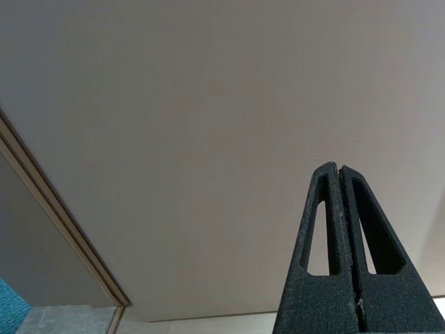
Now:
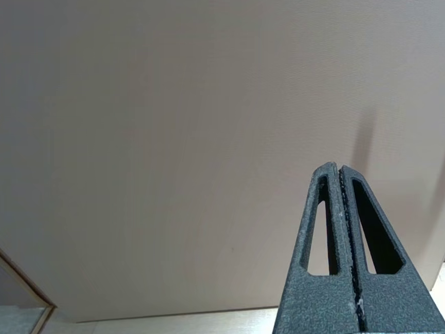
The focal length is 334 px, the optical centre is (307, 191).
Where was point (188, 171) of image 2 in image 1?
[298, 169]
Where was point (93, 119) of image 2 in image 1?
[219, 116]
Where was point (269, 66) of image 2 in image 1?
[403, 64]
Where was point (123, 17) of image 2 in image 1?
[275, 13]
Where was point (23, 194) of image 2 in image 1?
[132, 192]
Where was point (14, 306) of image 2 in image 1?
[86, 306]
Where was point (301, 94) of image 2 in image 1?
[427, 93]
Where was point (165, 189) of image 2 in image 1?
[272, 187]
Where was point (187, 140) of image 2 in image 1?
[306, 137]
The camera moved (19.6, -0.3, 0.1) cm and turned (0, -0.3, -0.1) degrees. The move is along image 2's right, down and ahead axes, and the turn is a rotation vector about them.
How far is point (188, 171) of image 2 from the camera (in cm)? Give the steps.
Same point in image 1: (298, 169)
Lens distortion: small
Without the rotation = (298, 169) rotated by (0, 0.3, 0.1) degrees = (300, 169)
Parallax in x = 300 − 188 = 112 px
Pixels from centre = 300 − 307 = -7 px
Depth = (focal length × move right − pixels from centre × move ahead) ÷ parallax = (334 × 19.6 − (-7) × 0.1) ÷ 112 = (6546.4 − (-0.7)) ÷ 112 = 6547.1 ÷ 112 = 58.5 cm
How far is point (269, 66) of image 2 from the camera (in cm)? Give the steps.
Same point in image 1: (403, 64)
Lens distortion: small
Without the rotation = (403, 64) rotated by (0, 0.3, 0.1) degrees = (405, 64)
Parallax in x = 405 − 269 = 136 px
Pixels from centre = 405 − 307 = 98 px
Depth = (focal length × move right − pixels from centre × move ahead) ÷ parallax = (334 × 19.6 − 98 × 0.1) ÷ 136 = (6546.4 − 9.8) ÷ 136 = 6536.6 ÷ 136 = 48.1 cm
